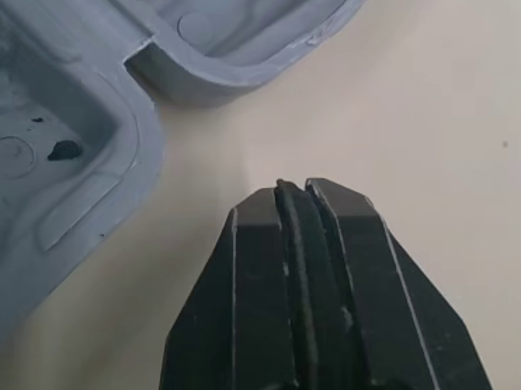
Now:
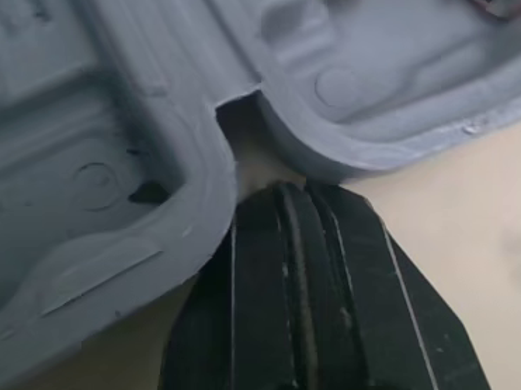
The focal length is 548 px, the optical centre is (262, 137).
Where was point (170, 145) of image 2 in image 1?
moved
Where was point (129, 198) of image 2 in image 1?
moved
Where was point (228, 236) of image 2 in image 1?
on the gripper
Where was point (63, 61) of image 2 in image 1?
moved
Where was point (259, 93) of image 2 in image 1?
moved
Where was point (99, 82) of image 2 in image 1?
moved
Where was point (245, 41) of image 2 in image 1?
moved
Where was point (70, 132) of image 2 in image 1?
moved
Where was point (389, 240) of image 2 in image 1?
on the gripper
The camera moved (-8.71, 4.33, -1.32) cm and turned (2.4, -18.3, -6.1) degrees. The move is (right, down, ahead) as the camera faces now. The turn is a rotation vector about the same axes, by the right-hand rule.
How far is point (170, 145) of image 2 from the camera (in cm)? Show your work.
In image 1: it moved, so can't triangulate
Depth ~ 7.7 cm
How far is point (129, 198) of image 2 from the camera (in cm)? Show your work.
In image 1: it moved, so can't triangulate
Depth ~ 8.7 cm
